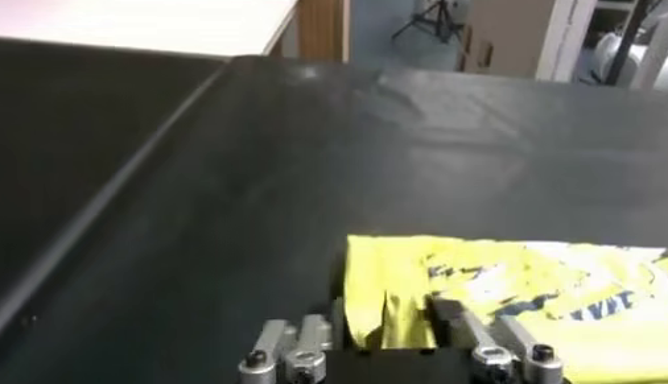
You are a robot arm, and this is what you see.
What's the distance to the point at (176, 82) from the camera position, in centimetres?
Depth: 53.1 cm.
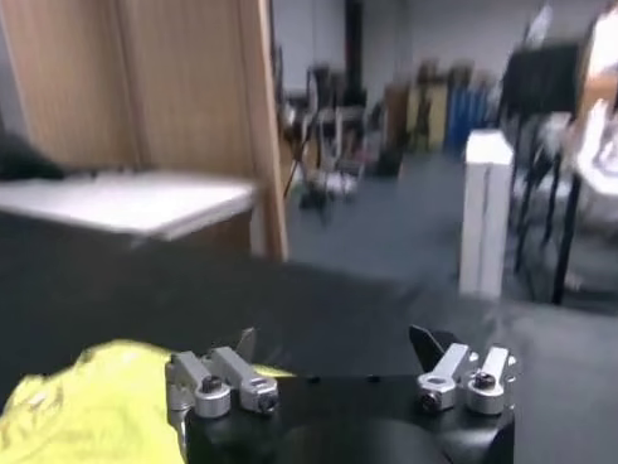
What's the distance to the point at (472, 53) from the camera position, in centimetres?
Depth: 555.4 cm.
